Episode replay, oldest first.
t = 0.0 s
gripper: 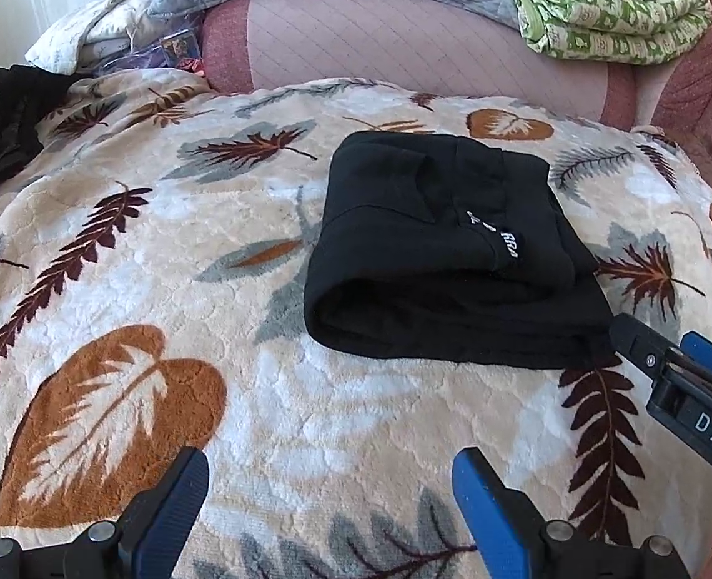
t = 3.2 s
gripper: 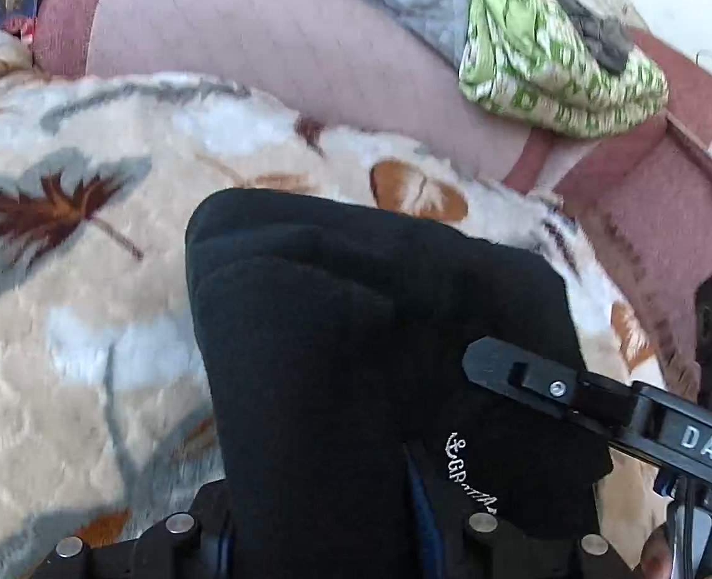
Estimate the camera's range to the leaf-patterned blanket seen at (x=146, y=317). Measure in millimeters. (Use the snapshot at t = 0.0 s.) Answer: 210 mm
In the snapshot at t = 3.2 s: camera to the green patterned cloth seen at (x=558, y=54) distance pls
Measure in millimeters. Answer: 345 mm
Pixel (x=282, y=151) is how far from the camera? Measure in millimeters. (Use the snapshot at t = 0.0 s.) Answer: 356 mm
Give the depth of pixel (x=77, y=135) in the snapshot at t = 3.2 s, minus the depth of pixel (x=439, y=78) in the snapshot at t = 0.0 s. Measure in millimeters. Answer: -341 mm
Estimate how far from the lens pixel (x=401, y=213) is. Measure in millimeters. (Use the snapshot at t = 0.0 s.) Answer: 197 mm
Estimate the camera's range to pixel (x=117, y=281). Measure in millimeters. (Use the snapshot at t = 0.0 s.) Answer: 232 mm
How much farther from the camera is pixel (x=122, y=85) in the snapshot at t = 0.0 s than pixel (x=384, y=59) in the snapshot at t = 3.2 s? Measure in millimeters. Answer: 83 mm
